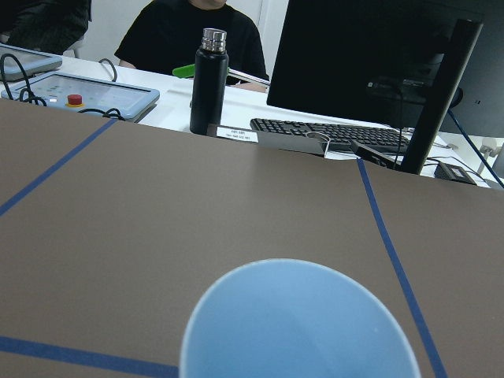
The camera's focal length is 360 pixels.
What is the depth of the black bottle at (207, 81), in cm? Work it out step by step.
Physical size ~ 6.8 cm
Endpoints: (193, 80), (225, 83)
Apparent size = sqrt((225 - 193)**2 + (83 - 80)**2) = 32 px
Depth = focal length * physical size / apparent size = 360 * 6.8 / 32 = 76.5 cm
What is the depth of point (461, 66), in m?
0.58
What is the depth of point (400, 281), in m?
0.36
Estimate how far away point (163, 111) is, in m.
0.92
